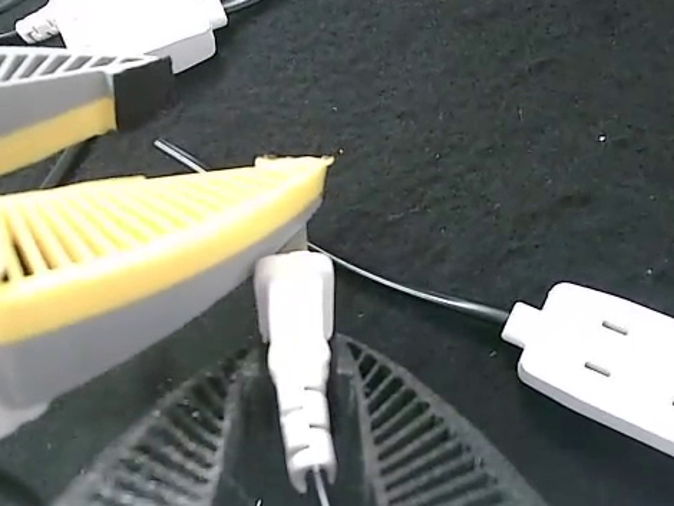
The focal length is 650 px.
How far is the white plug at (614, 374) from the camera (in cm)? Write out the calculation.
Real size ≈ 3.1 cm
Edges: (597, 420), (642, 306)
Size in pixels = √((642 - 597)² + (420 - 306)²) = 123 px
Depth = focal length × real size / size in pixels = 650 × 3.1 / 123 = 16.4 cm
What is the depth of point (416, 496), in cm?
8.7
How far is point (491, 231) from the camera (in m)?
0.199
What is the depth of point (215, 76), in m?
0.238
